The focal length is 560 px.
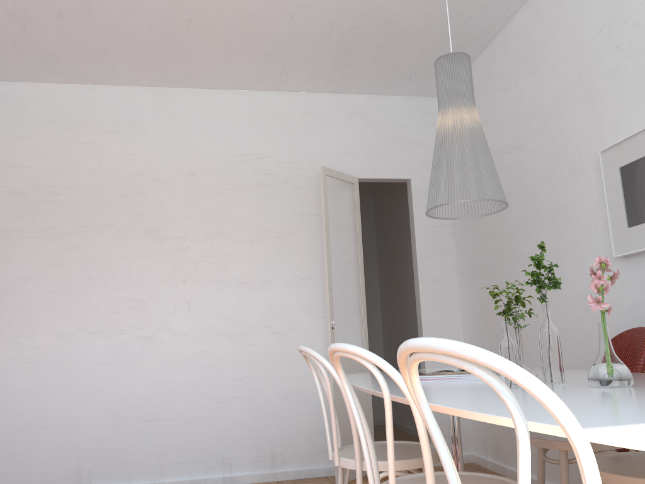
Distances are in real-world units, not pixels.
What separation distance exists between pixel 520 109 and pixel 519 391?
248 centimetres

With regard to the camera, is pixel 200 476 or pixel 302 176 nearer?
pixel 200 476

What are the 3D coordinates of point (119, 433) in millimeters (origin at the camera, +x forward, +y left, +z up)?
(3779, 1370, -1227)

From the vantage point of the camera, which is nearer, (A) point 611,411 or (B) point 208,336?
(A) point 611,411

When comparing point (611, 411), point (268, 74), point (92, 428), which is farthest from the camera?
point (268, 74)

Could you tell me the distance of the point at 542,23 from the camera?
127 inches

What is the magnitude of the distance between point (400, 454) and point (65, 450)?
266 centimetres

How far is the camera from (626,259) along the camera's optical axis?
8.54 feet

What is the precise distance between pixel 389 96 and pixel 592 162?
210cm

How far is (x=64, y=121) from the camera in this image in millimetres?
4073

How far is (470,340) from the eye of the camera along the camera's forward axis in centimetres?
423

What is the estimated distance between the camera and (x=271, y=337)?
4.07 meters

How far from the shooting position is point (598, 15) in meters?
2.76

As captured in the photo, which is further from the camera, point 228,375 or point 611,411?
point 228,375

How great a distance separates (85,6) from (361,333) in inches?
109

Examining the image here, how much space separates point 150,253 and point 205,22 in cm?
162

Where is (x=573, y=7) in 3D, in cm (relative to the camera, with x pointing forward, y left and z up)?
(295, -133, 129)

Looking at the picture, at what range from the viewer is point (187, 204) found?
4129mm

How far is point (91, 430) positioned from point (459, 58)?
3282mm

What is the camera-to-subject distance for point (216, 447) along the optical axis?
3876mm

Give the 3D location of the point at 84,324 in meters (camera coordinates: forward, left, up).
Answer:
(3.86, 1.65, -0.50)

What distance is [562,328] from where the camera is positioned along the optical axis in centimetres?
310

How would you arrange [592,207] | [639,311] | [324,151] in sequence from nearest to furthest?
[639,311], [592,207], [324,151]
